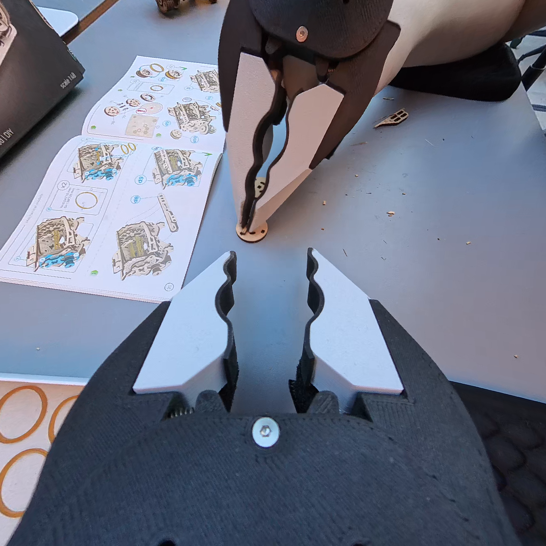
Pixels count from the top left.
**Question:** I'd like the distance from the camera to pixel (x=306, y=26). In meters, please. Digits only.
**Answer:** 0.115

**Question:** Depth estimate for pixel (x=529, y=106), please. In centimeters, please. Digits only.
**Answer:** 27.3

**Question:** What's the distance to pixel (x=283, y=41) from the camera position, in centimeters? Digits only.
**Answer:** 12.2

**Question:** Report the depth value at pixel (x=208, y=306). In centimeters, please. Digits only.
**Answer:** 9.0

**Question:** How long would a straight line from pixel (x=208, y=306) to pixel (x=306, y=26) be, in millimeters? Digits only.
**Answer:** 146

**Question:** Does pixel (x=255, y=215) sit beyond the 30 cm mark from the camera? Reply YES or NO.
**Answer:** NO

